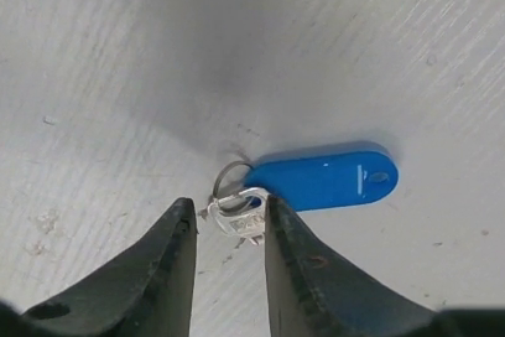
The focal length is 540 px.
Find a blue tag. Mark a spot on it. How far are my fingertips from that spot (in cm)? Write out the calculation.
Where the fingertips would meet: at (229, 207), depth: about 14.9 cm
Blue tag: at (343, 179), depth: about 17.0 cm
Forward = object depth - fingertip depth = 17.0 - 14.9 = 2.1 cm
Right of the fingertips: about 3.6 cm
Down from the fingertips: about -0.7 cm
Straight-line distance = sqrt(forward^2 + right^2 + down^2) = sqrt(2.1^2 + 3.6^2 + (-0.7)^2) = 4.2 cm
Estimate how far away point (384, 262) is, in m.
0.20
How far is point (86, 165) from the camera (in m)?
0.17
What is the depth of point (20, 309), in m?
0.21
